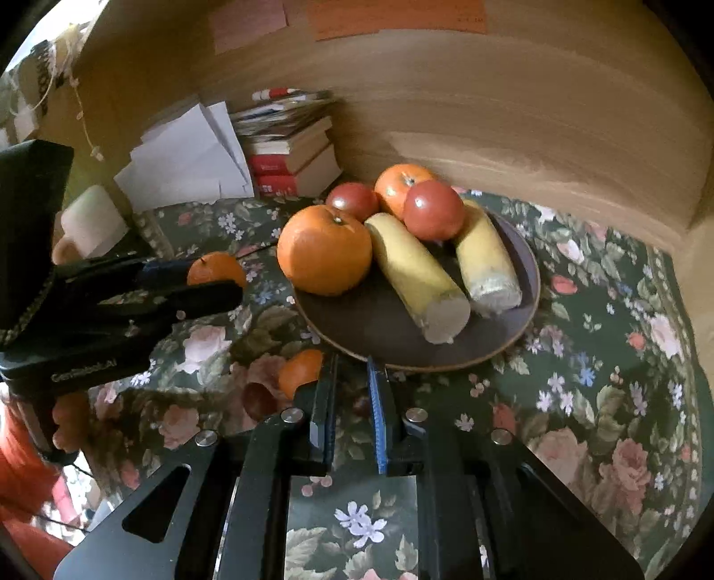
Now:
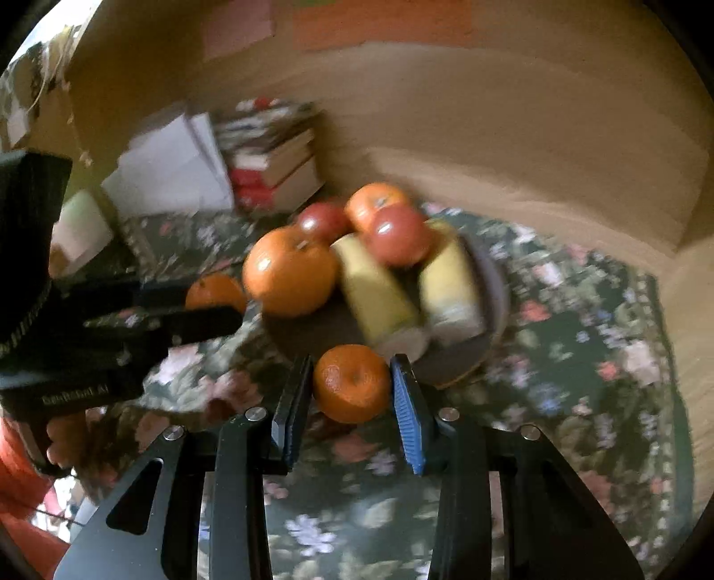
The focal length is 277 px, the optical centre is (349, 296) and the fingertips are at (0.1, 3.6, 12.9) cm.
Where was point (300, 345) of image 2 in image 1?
[340, 324]
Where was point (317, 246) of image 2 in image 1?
[351, 223]
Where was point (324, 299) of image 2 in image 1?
[362, 275]
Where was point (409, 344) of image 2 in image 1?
[453, 316]
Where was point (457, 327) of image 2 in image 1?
[497, 297]
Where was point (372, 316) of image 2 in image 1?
[413, 290]
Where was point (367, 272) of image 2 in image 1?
[403, 247]
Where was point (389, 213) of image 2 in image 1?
[422, 188]
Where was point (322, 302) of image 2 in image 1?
[361, 278]
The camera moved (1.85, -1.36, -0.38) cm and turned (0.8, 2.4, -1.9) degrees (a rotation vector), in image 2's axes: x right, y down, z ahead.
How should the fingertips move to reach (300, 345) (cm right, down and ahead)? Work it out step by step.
Same point in image 1: (340, 324)
Lens distortion: small
Without the rotation = (340, 324) rotated by (-0.8, -2.4, 1.9) degrees = (327, 327)
Disparity in x = 327 − 300 = 27 px
Pixels from centre = 327 − 349 = -22 px
Depth = (focal length × move right − pixels from centre × move ahead) ÷ disparity = (277 × 1.85 − (-22) × (-0.38)) ÷ 27 = (512.45 − 8.36) ÷ 27 = 504.09 ÷ 27 = 18.7 cm
Right of the camera = (x − centre x) × depth ÷ focal length = (300 − 349) × 18.7 ÷ 277 = -3.3 cm
Down from the camera = (y − centre y) × depth ÷ focal length = (345 − 296) × 18.7 ÷ 277 = 3.3 cm
Offset = (right, down, depth) − fingertips = (-3.3, 3.3, 18.7) − (0.1, 3.6, 12.9) = (-3.4, -0.3, 5.8) cm
Is that point where the fingertips would close? no
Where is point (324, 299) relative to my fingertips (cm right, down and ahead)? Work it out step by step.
Same point in image 1: (362, 275)
Lens distortion: small
Without the rotation = (362, 275) rotated by (-0.8, -2.4, 1.9) degrees = (351, 279)
Disparity in x = 351 − 324 = 27 px
Pixels from centre = 351 − 349 = 2 px
Depth = (focal length × move right − pixels from centre × move ahead) ÷ disparity = (277 × 1.85 − 2 × (-0.38)) ÷ 27 = (512.45 − (-0.76)) ÷ 27 = 513.21 ÷ 27 = 19.0 cm
Right of the camera = (x − centre x) × depth ÷ focal length = (324 − 349) × 19.0 ÷ 277 = -1.7 cm
Down from the camera = (y − centre y) × depth ÷ focal length = (299 − 296) × 19.0 ÷ 277 = 0.2 cm
Offset = (right, down, depth) − fingertips = (-1.7, 0.2, 19.0) − (0.1, 3.6, 12.9) = (-1.8, -3.4, 6.1) cm
Is that point where the fingertips would close? no
